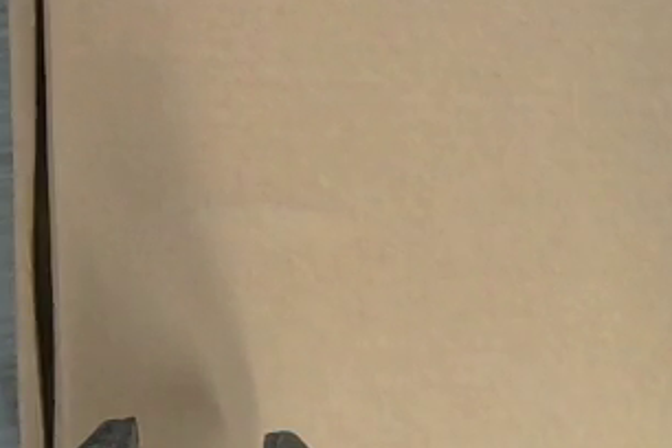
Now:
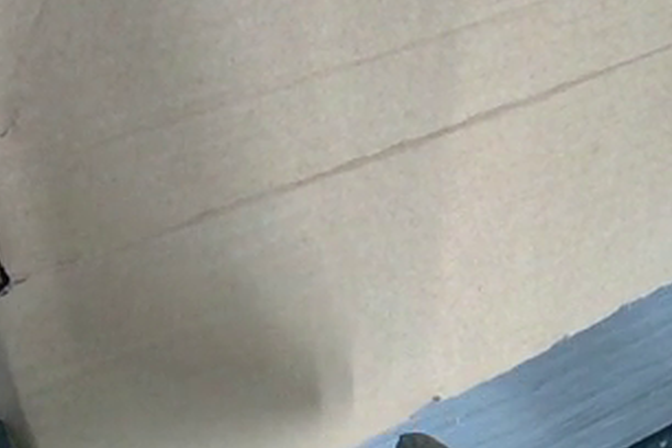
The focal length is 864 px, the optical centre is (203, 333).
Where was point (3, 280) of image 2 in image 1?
moved
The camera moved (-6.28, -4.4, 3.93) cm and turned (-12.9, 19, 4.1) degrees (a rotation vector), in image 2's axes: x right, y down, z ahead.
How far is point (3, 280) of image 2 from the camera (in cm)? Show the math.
Match in image 1: it moved, so can't triangulate
Depth ≈ 11.8 cm
